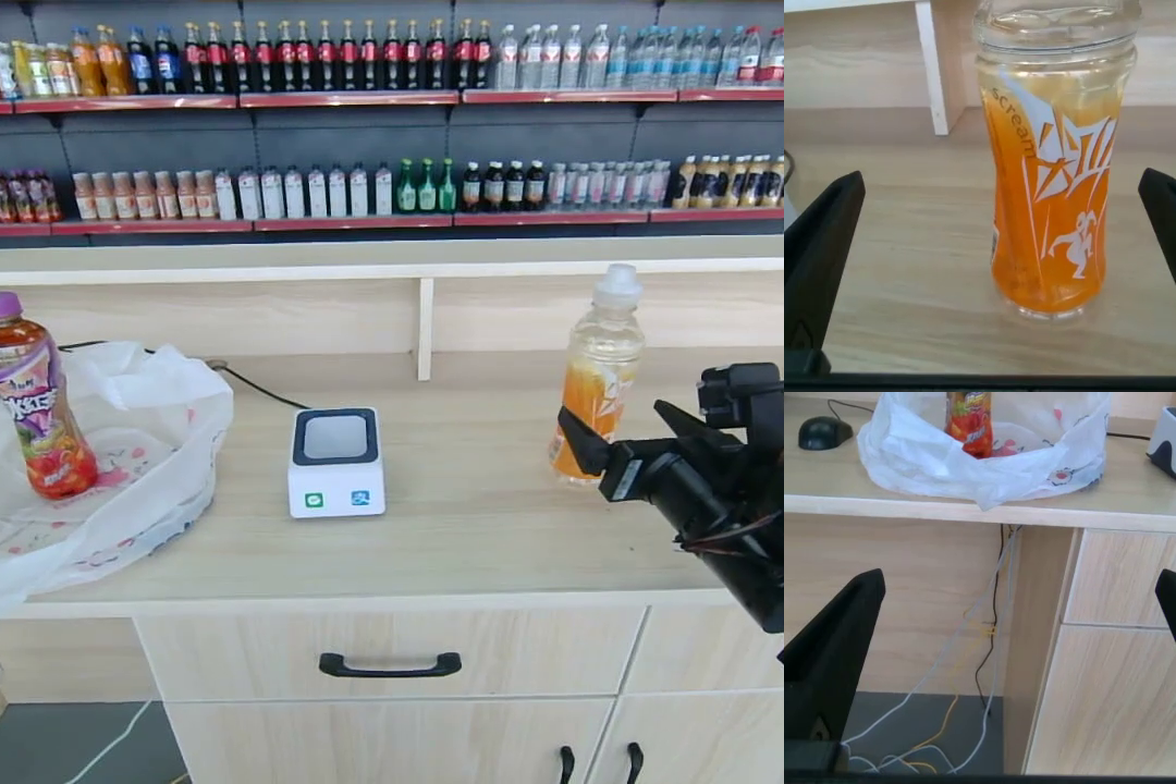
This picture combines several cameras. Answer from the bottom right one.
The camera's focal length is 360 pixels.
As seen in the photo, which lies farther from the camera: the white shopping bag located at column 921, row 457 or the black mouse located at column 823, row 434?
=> The black mouse
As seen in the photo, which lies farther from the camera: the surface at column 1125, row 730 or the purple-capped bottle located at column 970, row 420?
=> The surface at column 1125, row 730
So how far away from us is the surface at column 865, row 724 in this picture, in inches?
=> ~47.9 in
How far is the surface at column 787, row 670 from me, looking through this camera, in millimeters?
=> ~84 mm
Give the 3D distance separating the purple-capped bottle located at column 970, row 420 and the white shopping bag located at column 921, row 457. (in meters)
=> ~0.180 m
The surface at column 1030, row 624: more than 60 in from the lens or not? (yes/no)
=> No
